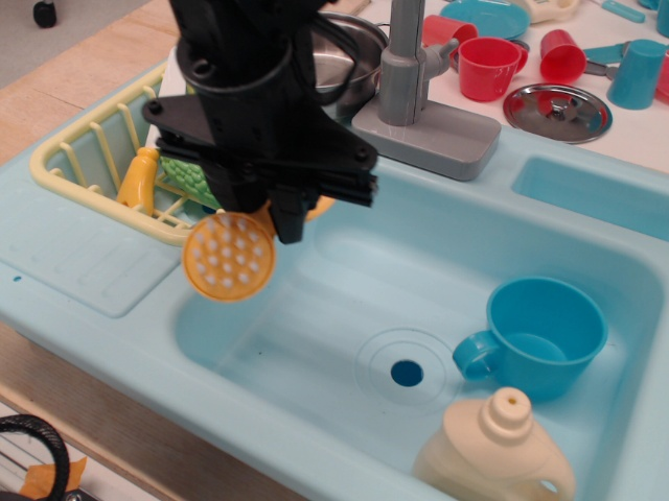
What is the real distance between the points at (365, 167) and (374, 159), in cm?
0.5
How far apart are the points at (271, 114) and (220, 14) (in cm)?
4.9
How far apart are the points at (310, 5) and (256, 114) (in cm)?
4.4
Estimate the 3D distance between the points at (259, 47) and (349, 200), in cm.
8.2
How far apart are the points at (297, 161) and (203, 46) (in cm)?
5.9
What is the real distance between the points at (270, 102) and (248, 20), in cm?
3.6
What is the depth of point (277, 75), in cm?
21.5
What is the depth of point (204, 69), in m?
0.215
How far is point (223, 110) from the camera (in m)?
0.234
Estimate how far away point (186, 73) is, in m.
0.214
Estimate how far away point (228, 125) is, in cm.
24.2
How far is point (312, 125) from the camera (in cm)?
25.8
